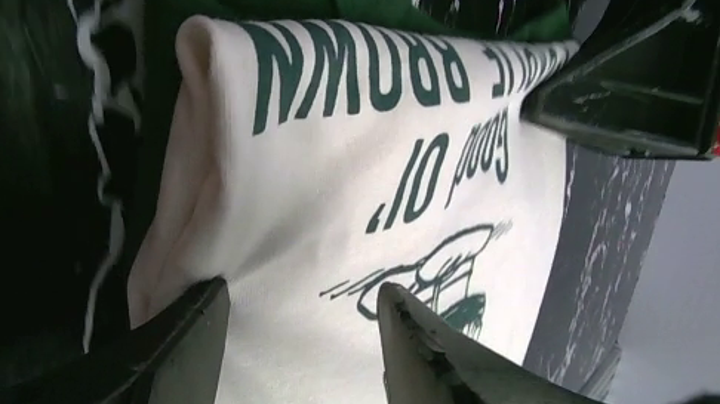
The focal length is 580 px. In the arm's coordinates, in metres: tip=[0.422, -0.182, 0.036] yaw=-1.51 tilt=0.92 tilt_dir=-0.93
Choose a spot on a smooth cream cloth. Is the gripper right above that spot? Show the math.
Smooth cream cloth: pixel (317, 233)
Going straight down, the gripper lands at: (276, 287)
Offset right in the picture ≈ 0.014 m
Offset up in the picture ≈ 0.012 m
Picture right, in the arm's axes = (cos(yaw), sin(yaw)) = (cos(-1.51), sin(-1.51)) = (0.061, -0.998)
Picture up, in the arm's axes = (-sin(yaw), cos(yaw)) = (0.998, 0.061)
Move = offset right × picture right + offset up × picture up = 0.014 × (0.061, -0.998) + 0.012 × (0.998, 0.061) = (0.013, -0.013) m
Goal = tip + move = (0.422, -0.182) + (0.013, -0.013) = (0.435, -0.195) m
Distance to move = √(0.013² + (-0.013)²) = 0.018 m
Lined up (within 0.02 m)? 0.018 < 0.02, so yes
